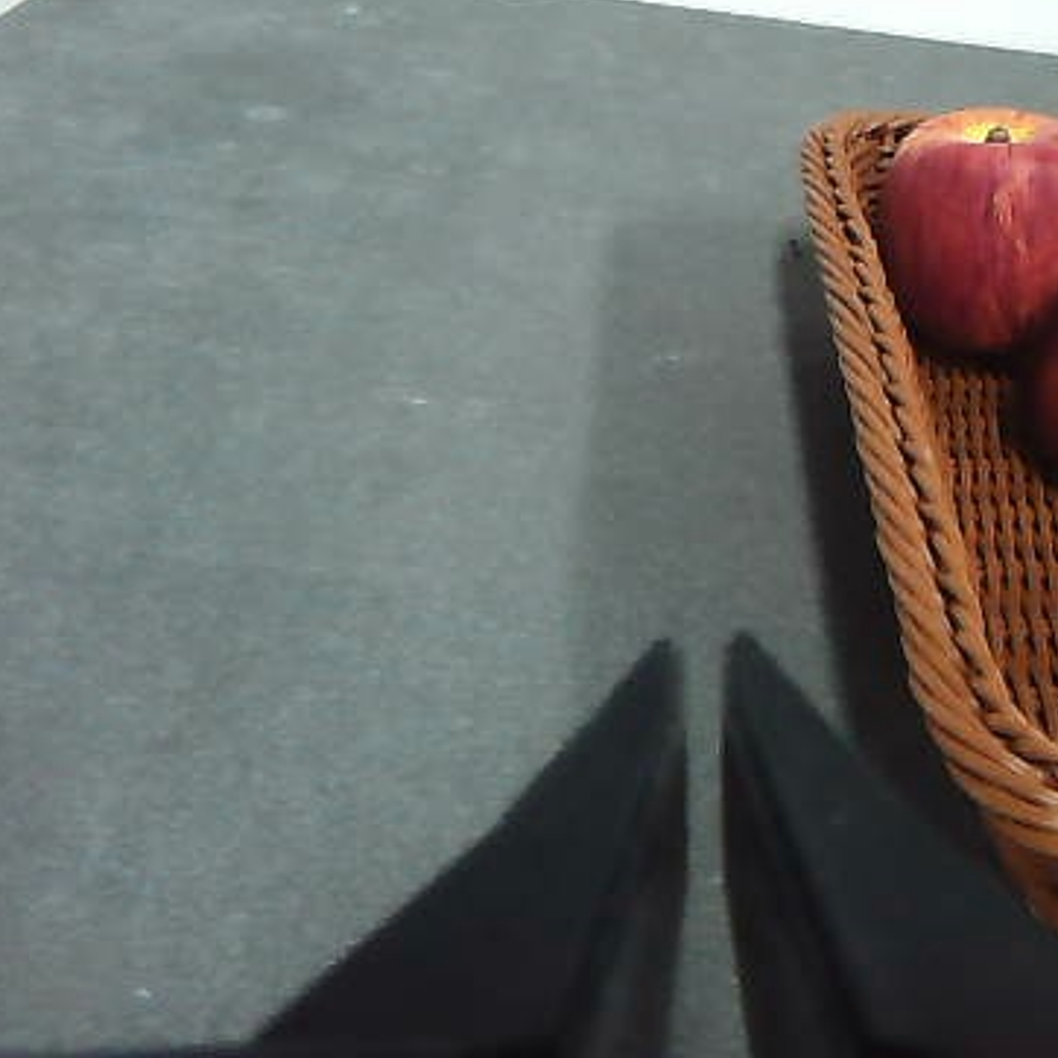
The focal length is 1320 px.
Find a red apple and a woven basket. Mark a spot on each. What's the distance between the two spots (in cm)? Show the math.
Red apple: at (998, 211), depth: about 36.7 cm
Woven basket: at (1030, 591), depth: about 31.6 cm
Gap across the image: about 9.6 cm
Depth gap = 36.7 - 31.6 = 5.1 cm
Total distance = sqrt(gap across the image^2 + depth gap^2) = sqrt(9.6^2 + 5.1^2) = 10.9 cm
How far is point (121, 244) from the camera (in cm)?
42.1
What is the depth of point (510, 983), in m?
0.072
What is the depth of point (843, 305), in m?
0.325
